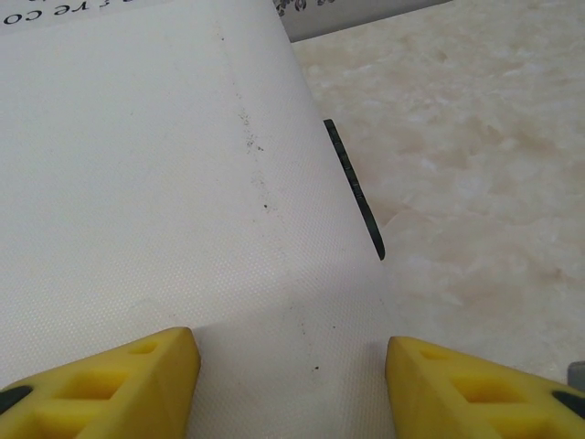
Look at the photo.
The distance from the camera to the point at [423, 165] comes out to 0.35m.
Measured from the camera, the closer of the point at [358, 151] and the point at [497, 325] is the point at [497, 325].
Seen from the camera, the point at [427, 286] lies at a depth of 0.30m.
